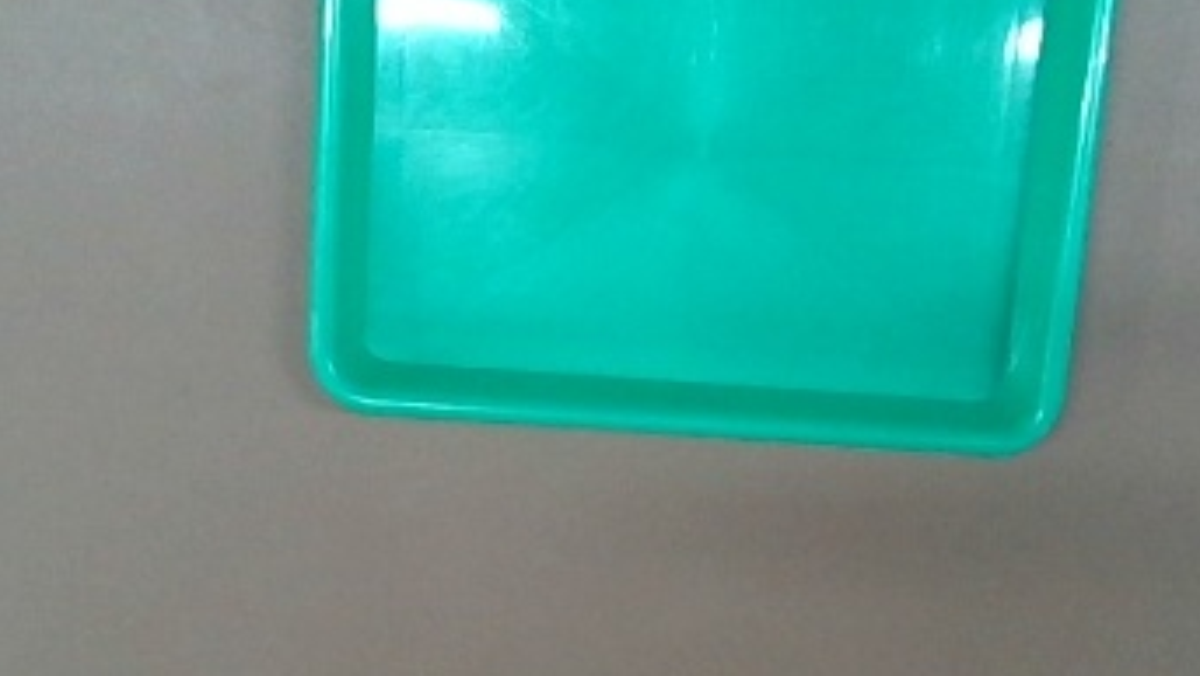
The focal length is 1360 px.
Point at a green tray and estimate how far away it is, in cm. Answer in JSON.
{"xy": [718, 141], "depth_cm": 60.6}
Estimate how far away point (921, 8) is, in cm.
59.7
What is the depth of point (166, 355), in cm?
62.0
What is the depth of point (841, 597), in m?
0.652
